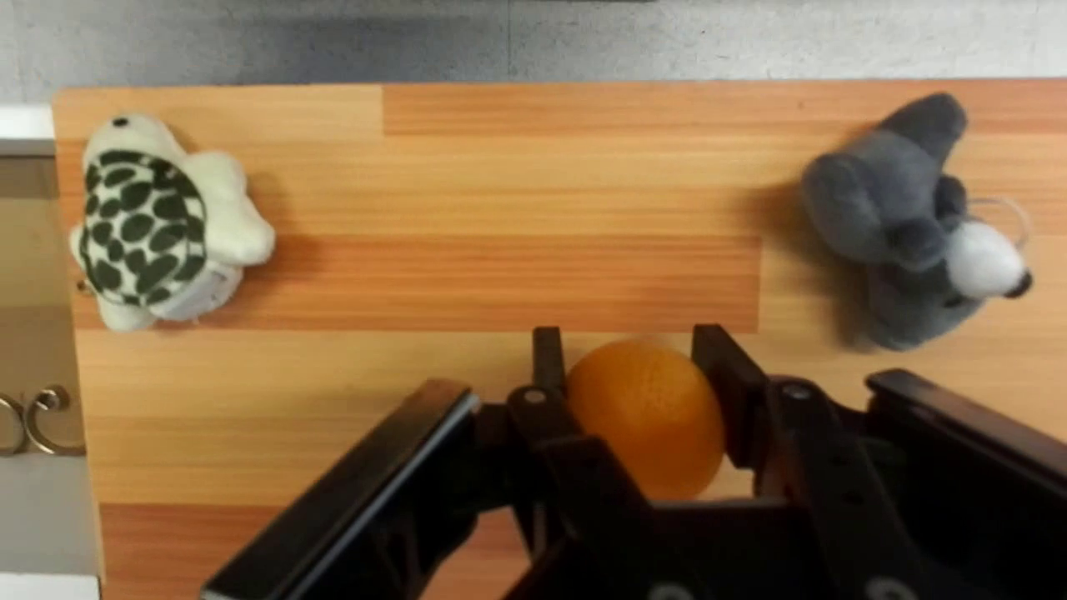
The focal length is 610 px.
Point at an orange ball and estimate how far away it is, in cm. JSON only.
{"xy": [649, 416], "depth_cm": 14.5}
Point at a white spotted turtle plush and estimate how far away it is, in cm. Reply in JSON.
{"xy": [146, 225], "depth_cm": 16.9}
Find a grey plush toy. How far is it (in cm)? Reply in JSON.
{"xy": [883, 199], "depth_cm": 15.0}
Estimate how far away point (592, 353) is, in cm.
16.2
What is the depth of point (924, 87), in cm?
18.5
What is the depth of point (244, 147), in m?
0.198
